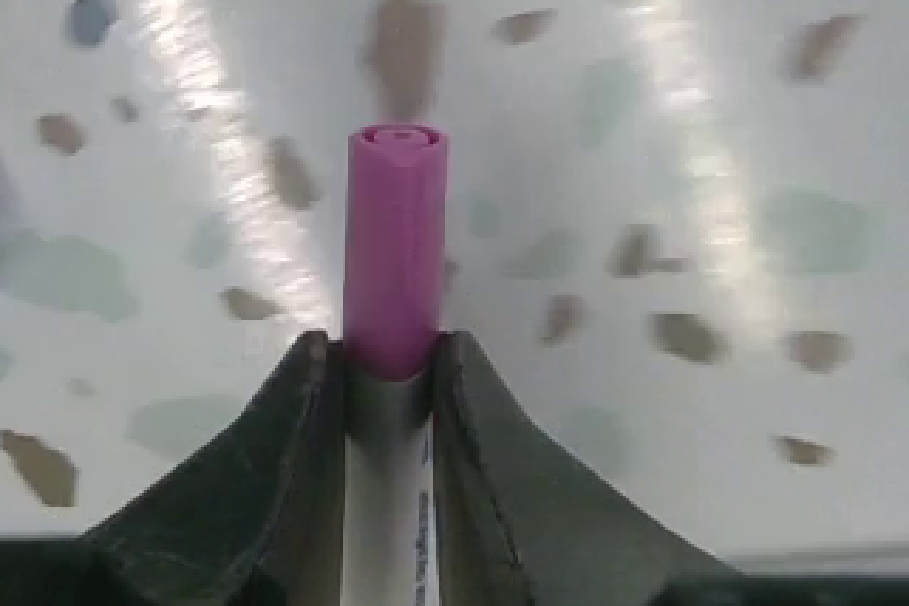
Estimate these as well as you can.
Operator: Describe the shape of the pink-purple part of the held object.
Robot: It is a long, narrow cylinder.
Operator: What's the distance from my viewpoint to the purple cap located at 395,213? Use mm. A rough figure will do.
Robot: 134 millimeters
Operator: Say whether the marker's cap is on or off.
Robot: On
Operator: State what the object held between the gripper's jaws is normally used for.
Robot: It is a marker, normally used for writing or drawing.
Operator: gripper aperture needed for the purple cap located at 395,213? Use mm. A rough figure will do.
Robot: 12 millimeters
